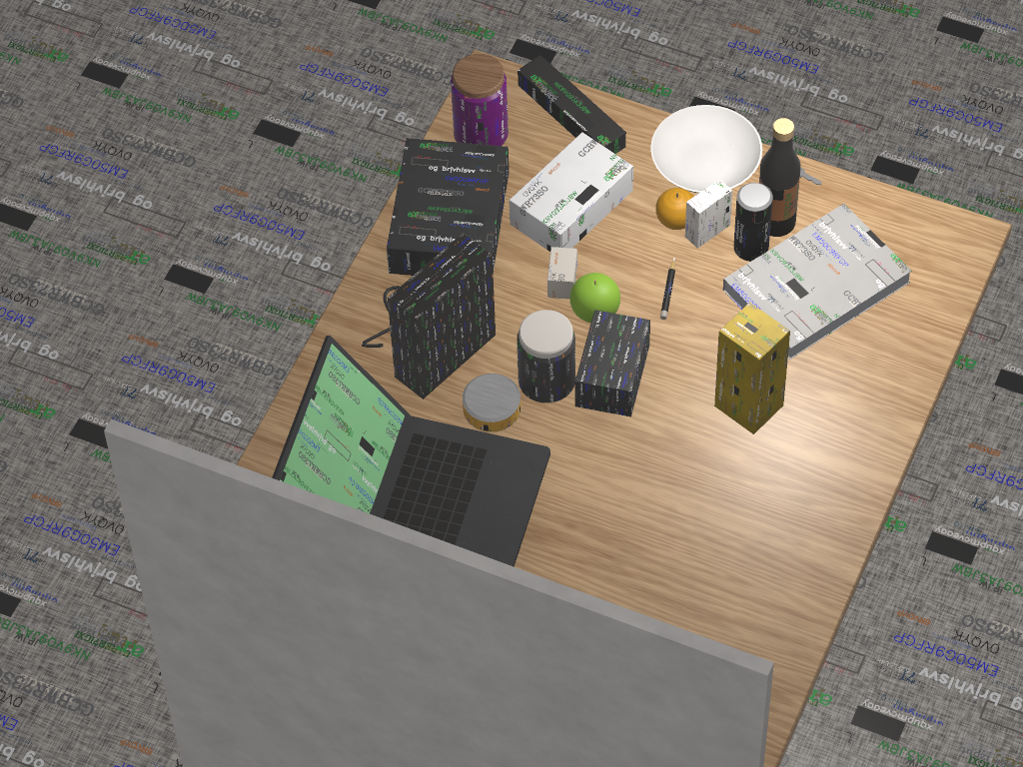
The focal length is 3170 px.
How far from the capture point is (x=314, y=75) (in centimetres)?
600.2

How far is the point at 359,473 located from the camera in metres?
4.514

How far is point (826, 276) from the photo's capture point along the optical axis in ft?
15.496

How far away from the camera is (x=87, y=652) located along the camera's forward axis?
5315 millimetres

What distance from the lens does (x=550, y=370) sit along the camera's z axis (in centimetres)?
456.6

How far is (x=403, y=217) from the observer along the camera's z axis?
15.608 ft

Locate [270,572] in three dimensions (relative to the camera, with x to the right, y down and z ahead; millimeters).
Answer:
(-321, 252, 4210)

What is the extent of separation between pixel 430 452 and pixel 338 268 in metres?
1.221

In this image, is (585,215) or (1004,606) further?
(1004,606)

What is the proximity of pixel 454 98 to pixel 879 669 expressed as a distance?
1.231m

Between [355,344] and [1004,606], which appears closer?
[355,344]

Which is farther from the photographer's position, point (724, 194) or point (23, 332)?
point (23, 332)

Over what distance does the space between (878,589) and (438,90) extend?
4.373ft

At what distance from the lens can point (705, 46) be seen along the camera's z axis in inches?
237.04

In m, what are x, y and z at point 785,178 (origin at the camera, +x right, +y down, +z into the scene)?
(0.406, -0.304, 4.686)

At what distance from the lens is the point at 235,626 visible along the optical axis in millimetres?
4389

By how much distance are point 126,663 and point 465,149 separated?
3.648ft
